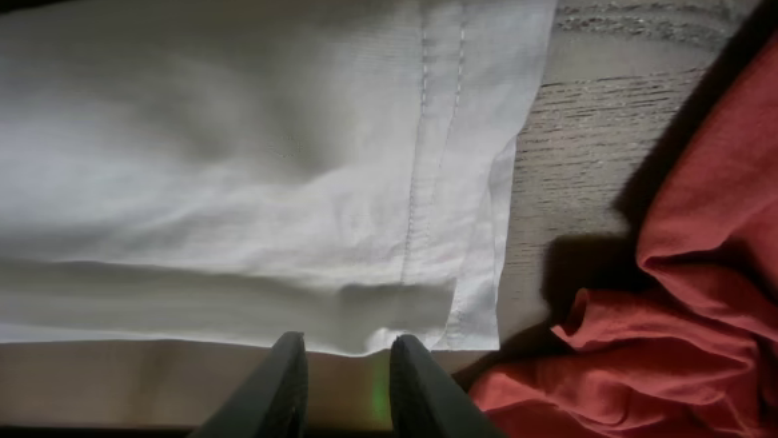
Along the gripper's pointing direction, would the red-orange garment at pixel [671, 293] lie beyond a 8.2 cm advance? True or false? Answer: false
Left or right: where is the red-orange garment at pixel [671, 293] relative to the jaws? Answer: right
